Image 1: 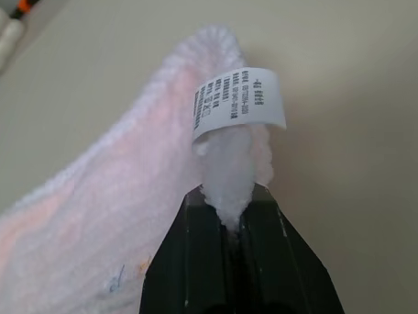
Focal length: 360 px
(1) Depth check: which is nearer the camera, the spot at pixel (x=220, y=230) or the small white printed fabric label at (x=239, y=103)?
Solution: spot at pixel (x=220, y=230)
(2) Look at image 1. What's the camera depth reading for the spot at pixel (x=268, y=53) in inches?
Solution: 6.3
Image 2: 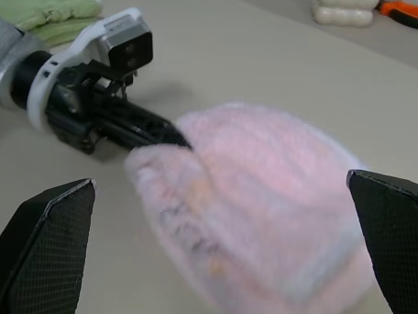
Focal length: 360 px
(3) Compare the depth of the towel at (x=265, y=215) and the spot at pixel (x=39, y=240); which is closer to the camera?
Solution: spot at pixel (x=39, y=240)
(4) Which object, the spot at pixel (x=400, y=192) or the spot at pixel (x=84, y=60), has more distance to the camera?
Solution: spot at pixel (x=84, y=60)
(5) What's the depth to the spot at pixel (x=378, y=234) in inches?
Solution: 3.5
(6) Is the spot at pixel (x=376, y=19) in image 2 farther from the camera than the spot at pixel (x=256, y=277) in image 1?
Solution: yes
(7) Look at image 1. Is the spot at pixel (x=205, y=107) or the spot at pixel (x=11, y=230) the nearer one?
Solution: spot at pixel (x=205, y=107)
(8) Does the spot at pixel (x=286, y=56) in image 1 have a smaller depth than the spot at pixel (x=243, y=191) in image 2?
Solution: yes
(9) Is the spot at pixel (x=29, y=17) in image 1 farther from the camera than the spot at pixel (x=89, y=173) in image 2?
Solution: yes
